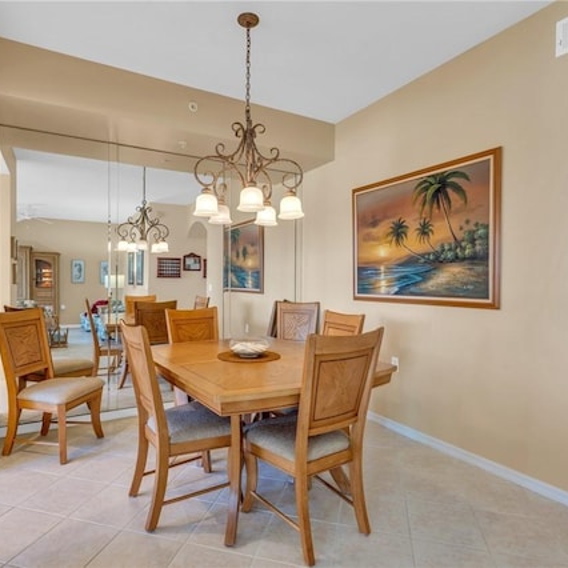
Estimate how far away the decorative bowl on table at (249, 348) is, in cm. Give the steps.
Edges: (229, 349), (269, 348)
Actual size ≈ 24.2 cm
Apparent size = √((269 − 229)² + (349 − 348)²) = 40 px
Focal length ≈ 390 px
Distance from the camera = focal length × actual size ÷ apparent size = 390 × 24.2 ÷ 40 = 235.9 cm
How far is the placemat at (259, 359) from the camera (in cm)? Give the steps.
Edges: (218, 357), (280, 357)
Actual size ≈ 38.4 cm
Apparent size = 280 − 218 = 62 px
Distance from the camera = focal length × actual size ÷ apparent size = 390 × 38.4 ÷ 62 = 241.5 cm
